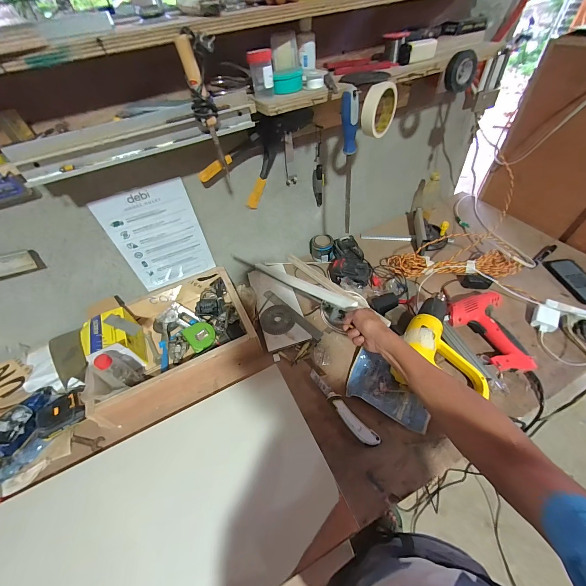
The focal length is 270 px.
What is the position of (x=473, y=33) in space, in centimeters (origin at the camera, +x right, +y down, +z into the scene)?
(42.8, -61.5, 64.5)

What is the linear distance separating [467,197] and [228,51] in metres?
1.028

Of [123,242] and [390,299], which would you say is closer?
[123,242]

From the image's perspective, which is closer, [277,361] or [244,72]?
[244,72]

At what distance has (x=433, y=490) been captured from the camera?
3.578ft

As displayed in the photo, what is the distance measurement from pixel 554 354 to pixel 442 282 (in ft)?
1.022

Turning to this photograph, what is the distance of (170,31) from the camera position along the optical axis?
397mm

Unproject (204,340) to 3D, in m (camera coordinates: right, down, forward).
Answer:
(-0.240, 0.130, 0.739)

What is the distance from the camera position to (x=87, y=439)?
654mm

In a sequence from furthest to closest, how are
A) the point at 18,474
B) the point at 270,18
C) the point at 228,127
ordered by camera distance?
the point at 18,474
the point at 228,127
the point at 270,18

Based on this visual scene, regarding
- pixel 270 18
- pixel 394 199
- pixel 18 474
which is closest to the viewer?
pixel 270 18

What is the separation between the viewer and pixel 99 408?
0.607 metres

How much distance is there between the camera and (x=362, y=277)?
0.842 metres

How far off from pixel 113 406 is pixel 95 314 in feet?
0.906

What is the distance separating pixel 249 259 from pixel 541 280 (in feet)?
2.927

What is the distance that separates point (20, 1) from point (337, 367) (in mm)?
887

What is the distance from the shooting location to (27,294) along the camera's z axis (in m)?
0.682

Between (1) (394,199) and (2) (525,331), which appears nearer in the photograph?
(2) (525,331)

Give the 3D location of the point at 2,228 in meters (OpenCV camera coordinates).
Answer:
(-0.597, -0.134, 0.560)

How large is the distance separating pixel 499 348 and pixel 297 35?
0.819 m

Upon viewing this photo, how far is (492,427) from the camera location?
1.166 feet

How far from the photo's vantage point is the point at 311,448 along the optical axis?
56.2 cm

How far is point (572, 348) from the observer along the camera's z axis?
663mm
